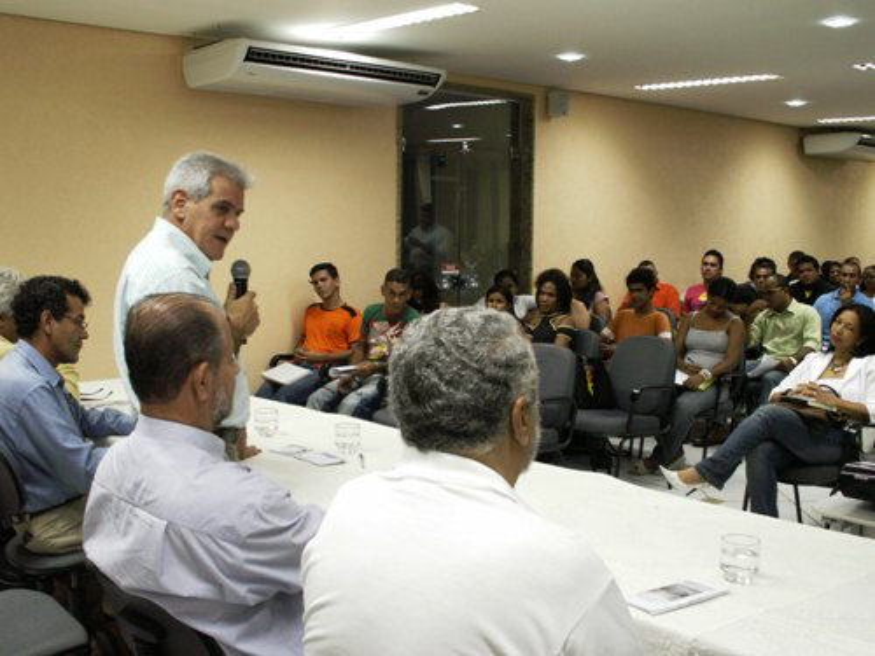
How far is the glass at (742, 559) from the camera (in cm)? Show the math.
Opposite edges: (740, 533), (740, 584)
True size ≈ 10.3 cm
Size in pixels = 584 - 533 = 51 px
Focal length ≈ 980 px
Distance = focal length × true size / size in pixels = 980 × 10.3 / 51 = 197.9 cm
